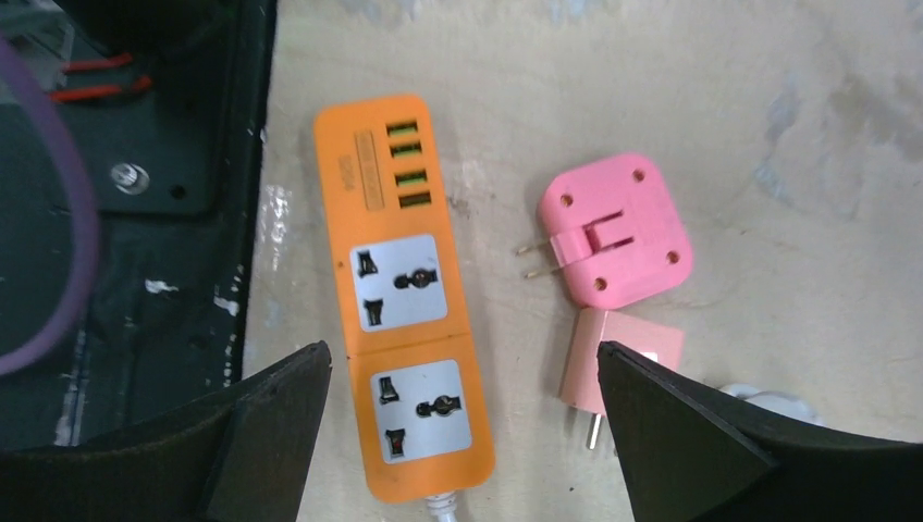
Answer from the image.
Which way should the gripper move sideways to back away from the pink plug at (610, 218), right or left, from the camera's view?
Left

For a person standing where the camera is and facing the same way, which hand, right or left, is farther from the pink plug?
Left

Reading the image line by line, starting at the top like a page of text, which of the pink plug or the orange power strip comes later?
The orange power strip

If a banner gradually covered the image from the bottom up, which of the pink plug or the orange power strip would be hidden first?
The orange power strip

